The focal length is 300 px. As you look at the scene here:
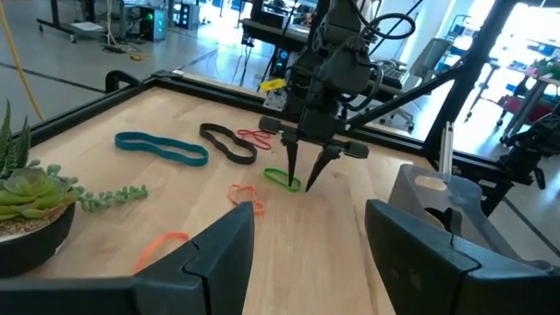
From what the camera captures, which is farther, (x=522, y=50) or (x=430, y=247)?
(x=522, y=50)

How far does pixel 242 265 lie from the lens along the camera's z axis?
85mm

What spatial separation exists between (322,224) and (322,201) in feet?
0.177

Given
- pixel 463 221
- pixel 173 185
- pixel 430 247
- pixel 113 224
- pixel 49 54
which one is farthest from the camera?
pixel 49 54

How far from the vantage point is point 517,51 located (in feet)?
14.088

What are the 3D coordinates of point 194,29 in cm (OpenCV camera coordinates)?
(-161.5, -242.8, 563.7)

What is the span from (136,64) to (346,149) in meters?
3.865

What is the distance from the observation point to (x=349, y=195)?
52.0cm

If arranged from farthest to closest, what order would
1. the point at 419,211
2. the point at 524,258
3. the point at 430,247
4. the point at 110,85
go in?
the point at 524,258 → the point at 110,85 → the point at 419,211 → the point at 430,247

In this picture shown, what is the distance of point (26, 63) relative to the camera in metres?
2.911

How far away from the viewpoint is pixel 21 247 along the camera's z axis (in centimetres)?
23.9

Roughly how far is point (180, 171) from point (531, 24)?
18.334 ft

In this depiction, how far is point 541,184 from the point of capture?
0.783m

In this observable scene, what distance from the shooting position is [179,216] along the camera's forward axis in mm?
379

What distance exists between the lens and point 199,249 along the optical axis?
0.226 feet

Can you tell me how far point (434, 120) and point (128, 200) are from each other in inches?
27.52

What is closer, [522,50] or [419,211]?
[419,211]

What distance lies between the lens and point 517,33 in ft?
13.938

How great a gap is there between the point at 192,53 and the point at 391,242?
5.158m

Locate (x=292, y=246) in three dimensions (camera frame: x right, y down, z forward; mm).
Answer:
(16, 113, 382)

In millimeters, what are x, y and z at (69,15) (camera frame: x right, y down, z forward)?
(-2991, -2025, 4221)

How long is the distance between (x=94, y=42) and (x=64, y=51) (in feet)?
2.167

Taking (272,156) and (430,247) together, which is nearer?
(430,247)
